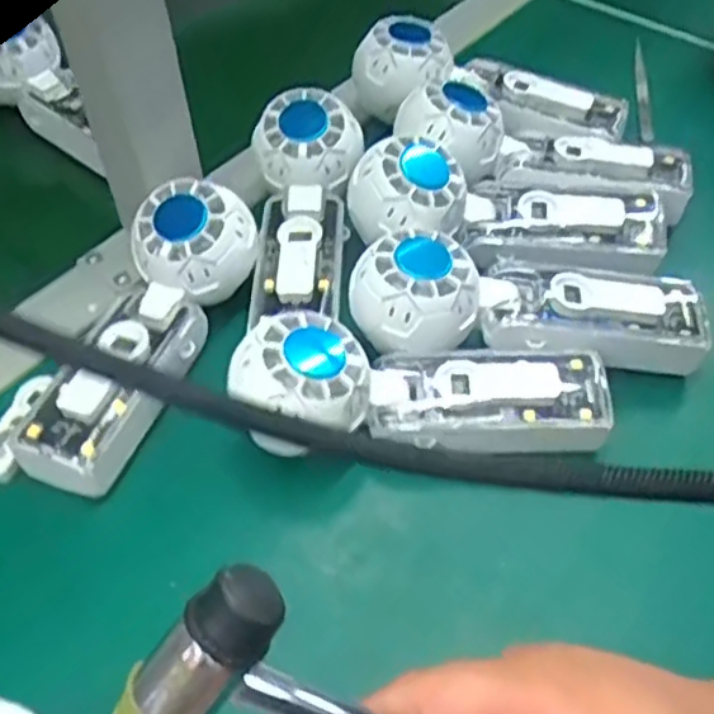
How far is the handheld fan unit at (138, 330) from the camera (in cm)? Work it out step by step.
Edge pixels: (223, 188), (59, 491)
Real size ≈ 17.1 cm
Size in pixels = √((223 - 59)² + (491 - 188)²) = 345 px
Focal length ≈ 810 px
Distance = focal length · real size / size in pixels = 810 · 17.1 / 345 = 40.1 cm
